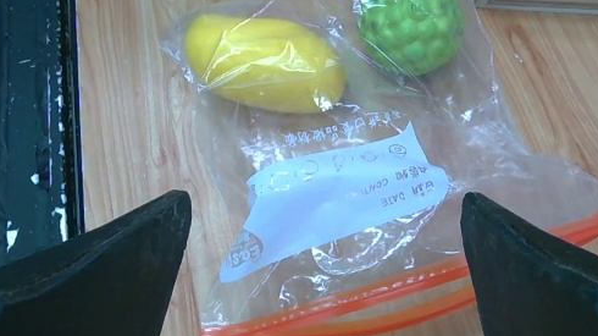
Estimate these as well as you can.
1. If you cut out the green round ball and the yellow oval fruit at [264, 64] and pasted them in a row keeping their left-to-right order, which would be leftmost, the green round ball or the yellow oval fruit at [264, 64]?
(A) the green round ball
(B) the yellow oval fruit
B
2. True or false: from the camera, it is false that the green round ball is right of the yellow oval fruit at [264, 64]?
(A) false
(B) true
A
